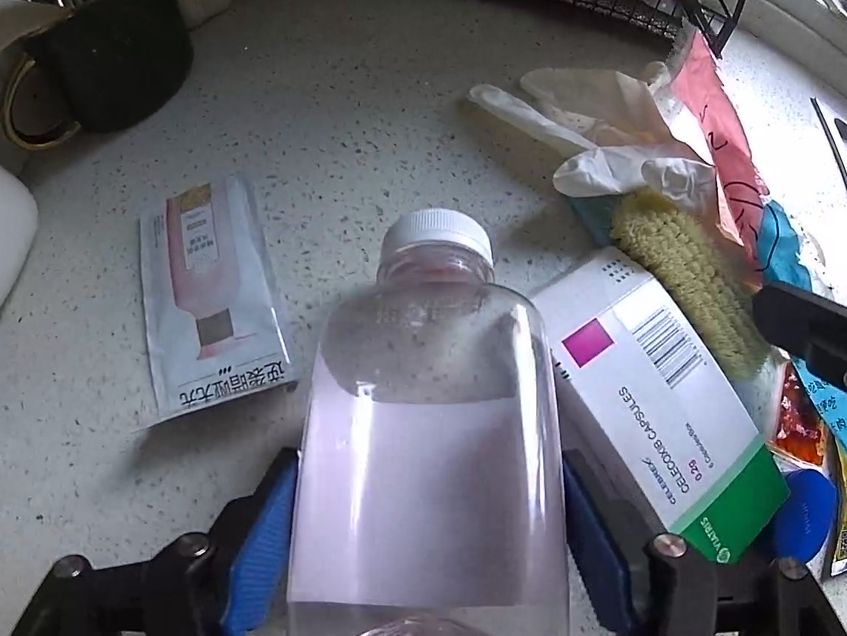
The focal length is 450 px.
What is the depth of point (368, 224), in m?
0.183
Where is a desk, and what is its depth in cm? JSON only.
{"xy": [346, 132], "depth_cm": 19.8}
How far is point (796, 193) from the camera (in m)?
0.213
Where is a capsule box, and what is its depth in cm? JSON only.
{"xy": [665, 414], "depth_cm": 13.9}
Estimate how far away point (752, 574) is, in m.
0.061
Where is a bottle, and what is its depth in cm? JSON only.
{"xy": [429, 466], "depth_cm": 9.5}
